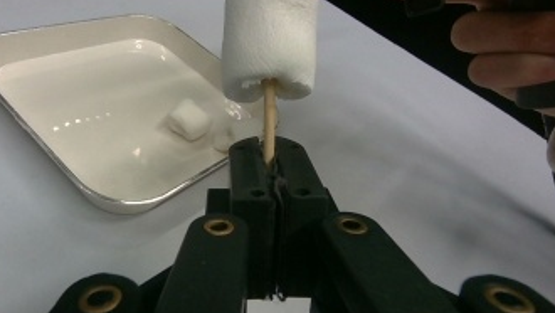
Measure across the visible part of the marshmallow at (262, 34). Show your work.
Actual span ~ 2.9 cm
Endpoints: (225, 32), (315, 37)
Span in pixels = sqrt((315 - 225)**2 + (37 - 32)**2) = 90 px
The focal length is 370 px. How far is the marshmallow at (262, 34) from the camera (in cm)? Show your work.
Depth = focal length * actual span / span in pixels = 370 * 2.9 / 90 = 11.9 cm
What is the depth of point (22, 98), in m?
0.213
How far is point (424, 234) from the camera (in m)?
0.243
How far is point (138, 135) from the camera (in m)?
0.222
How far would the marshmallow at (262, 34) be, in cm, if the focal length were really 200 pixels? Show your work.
Depth = focal length * actual span / span in pixels = 200 * 2.9 / 90 = 6.4 cm
